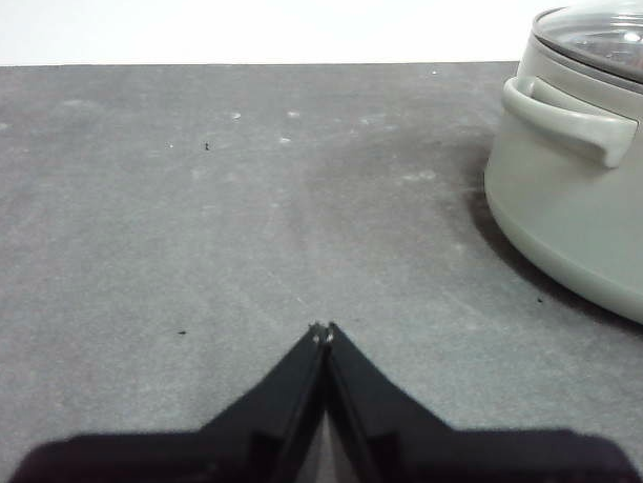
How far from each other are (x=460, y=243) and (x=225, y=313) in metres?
0.177

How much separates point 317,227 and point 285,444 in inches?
11.28

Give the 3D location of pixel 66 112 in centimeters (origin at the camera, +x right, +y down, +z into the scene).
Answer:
(-27.5, -14.0, 52.0)

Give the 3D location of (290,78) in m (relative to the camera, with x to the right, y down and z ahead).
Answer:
(-0.042, -0.219, 0.642)

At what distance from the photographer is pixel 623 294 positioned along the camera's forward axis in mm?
258

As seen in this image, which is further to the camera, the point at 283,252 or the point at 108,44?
the point at 108,44

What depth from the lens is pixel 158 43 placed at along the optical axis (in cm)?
65.8

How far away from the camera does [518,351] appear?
26.6 cm

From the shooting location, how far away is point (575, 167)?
252 mm

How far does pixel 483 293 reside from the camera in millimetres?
305

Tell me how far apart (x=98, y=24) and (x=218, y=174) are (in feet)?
1.217

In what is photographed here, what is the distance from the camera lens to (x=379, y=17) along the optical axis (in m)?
0.691

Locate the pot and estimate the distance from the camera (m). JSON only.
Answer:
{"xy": [567, 200], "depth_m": 0.263}

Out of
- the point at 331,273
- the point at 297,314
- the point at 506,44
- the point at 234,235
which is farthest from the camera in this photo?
the point at 506,44

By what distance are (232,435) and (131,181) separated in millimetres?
383

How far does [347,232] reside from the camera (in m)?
0.355

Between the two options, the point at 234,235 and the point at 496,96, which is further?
the point at 496,96

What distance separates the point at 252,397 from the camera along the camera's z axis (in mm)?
90
